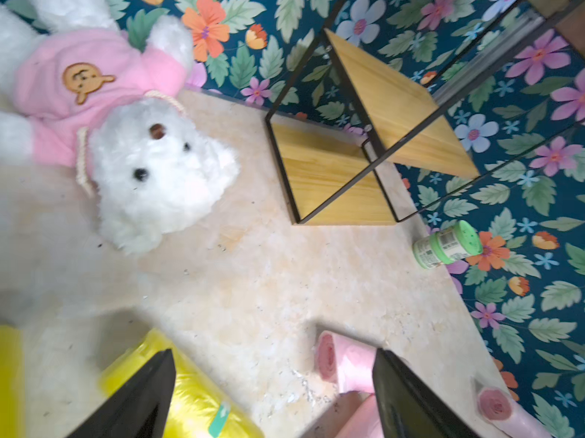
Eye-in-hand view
- If someone wrongly assumed the pink roll @ <343, 355> and the long yellow roll @ <205, 417> were equally far from the camera, would they underestimate or overestimate how big the long yellow roll @ <205, 417> is compared with the pink roll @ <343, 355>?
- overestimate
- To bring the long yellow roll @ <205, 417> within the gripper's grasp, should the gripper travel toward the camera image's left side?
- yes
- After mirroring the image horizontally, which of the two has the smaller x coordinate, the pink roll @ <343, 355> or the long yellow roll @ <205, 417>?
- the pink roll
- If a ripple spread out evenly in all directions from the camera, which object would it pass second, the long yellow roll @ <205, 417> or the pink roll @ <343, 355>?
- the pink roll
- From the camera's view, if the gripper moved a little rightward, would the space between it and the pink roll @ <343, 355> get smaller or larger?
- smaller
